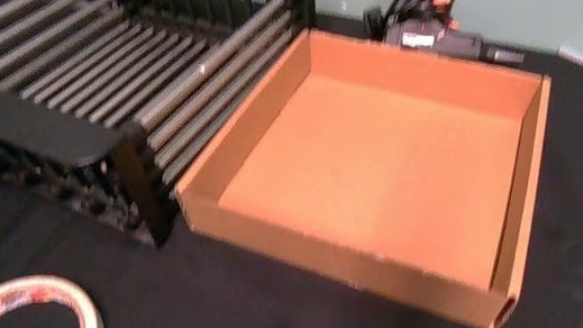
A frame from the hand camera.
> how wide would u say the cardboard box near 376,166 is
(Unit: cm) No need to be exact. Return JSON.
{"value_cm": 20}
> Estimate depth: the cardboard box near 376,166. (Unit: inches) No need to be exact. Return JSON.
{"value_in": 13}
